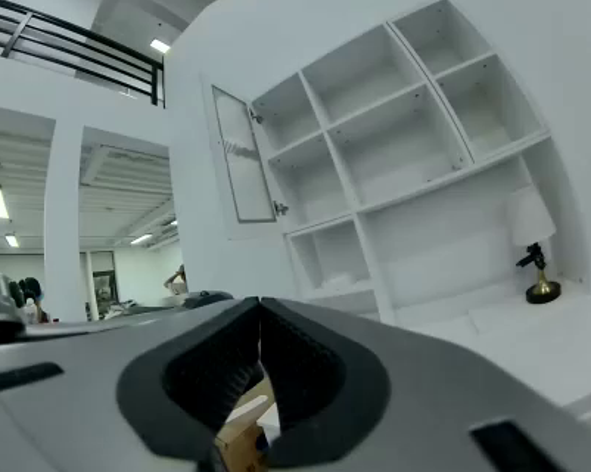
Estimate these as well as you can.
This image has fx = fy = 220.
viewer distance to the shelf at pixel <403, 118>:
840 mm
line length the point at <239, 99> to the point at <350, 143>:
550 mm
the point at <103, 185>-to-point at <167, 260> depth gap:
2934 mm
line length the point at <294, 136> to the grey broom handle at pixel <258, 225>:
not in frame
